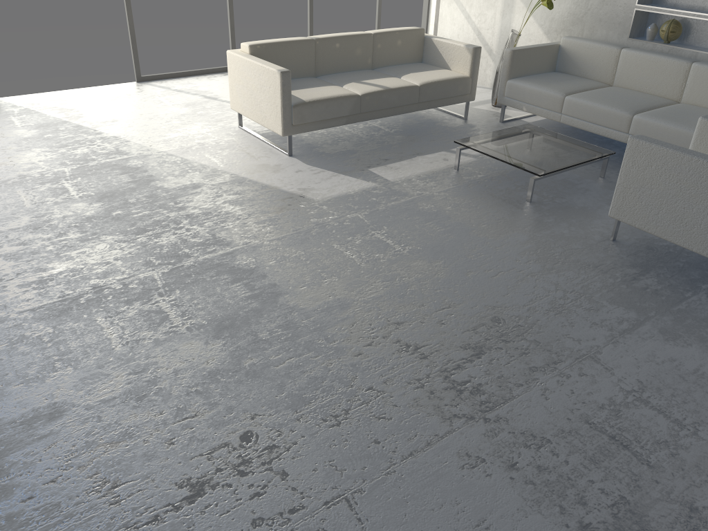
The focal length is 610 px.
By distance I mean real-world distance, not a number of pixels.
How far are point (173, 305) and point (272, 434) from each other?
2.98ft

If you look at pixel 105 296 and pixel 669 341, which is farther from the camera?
pixel 105 296

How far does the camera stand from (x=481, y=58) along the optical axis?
6.21 m

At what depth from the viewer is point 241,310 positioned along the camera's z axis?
2654 mm

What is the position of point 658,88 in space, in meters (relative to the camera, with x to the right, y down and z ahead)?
(2.29, -1.33, 4.61)

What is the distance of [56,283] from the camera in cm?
280

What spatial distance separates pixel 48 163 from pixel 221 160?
113 cm

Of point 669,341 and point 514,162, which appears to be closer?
point 669,341

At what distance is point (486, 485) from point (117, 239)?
224cm

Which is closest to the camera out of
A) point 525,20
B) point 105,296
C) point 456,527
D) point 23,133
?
point 456,527

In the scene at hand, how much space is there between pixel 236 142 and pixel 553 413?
3201 mm

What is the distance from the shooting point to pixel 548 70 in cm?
524

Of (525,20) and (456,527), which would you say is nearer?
(456,527)

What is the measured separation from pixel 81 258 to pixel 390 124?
286 cm

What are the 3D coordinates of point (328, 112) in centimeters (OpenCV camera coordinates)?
(-18, -108, 433)

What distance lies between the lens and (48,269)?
2902 mm

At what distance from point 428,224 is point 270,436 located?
177cm

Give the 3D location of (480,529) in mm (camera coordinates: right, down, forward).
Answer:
(361, 753, 1746)

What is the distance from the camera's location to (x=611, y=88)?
15.7 ft

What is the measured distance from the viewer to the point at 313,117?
4270mm

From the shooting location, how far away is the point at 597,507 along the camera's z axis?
1825 mm

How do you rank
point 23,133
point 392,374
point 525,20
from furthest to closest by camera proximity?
point 525,20
point 23,133
point 392,374

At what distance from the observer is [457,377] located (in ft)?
7.59
